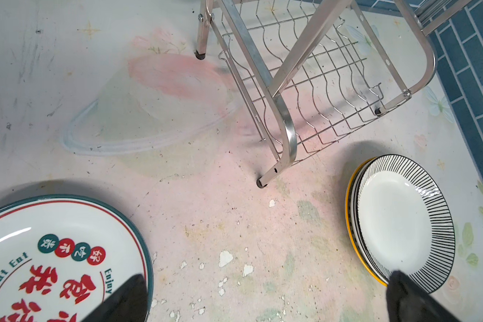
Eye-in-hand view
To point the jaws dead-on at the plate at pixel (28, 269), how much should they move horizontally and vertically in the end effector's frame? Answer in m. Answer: It's 0.249 metres to the left and 0.142 metres down.
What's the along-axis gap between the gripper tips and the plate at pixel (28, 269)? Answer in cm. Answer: 10.7 centimetres ahead.
